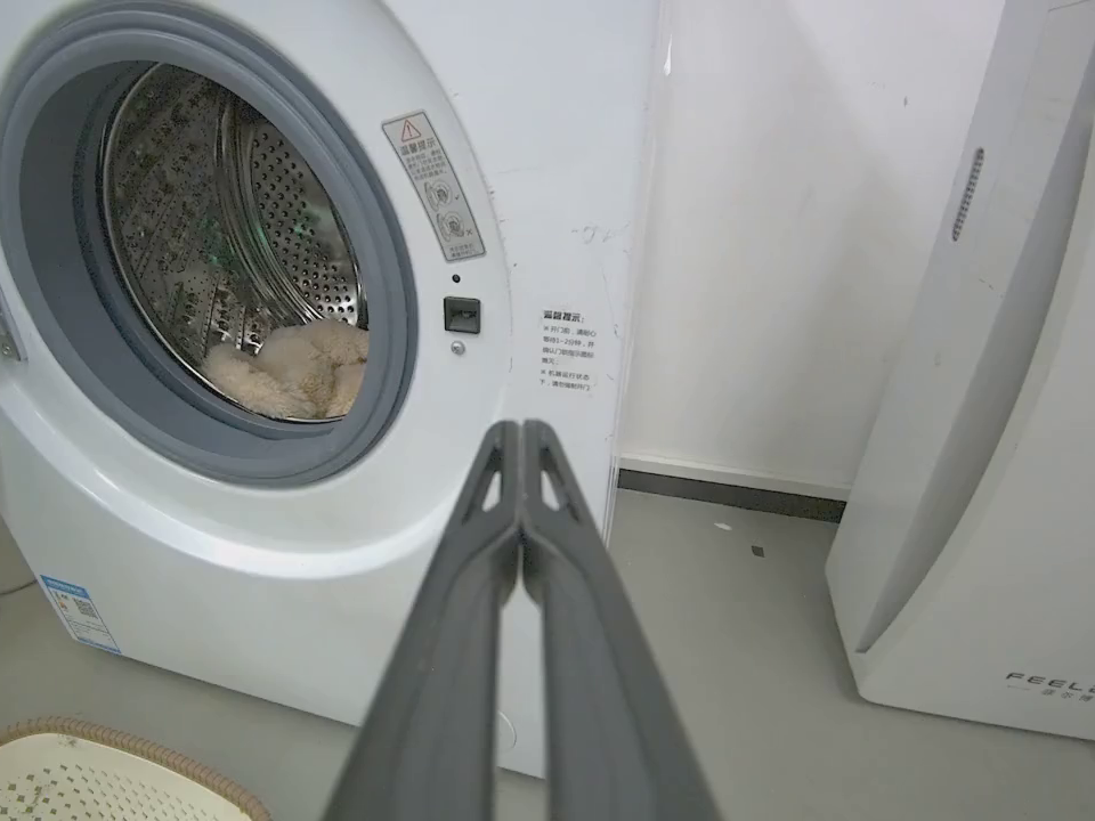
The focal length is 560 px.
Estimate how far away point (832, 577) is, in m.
0.736
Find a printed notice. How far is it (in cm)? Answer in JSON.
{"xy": [572, 340], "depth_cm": 31.5}
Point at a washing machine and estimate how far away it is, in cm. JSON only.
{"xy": [115, 184], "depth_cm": 48.2}
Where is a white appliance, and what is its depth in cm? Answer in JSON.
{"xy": [1038, 557], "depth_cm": 46.7}
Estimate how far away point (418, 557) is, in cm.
42.4
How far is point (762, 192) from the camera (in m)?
0.711
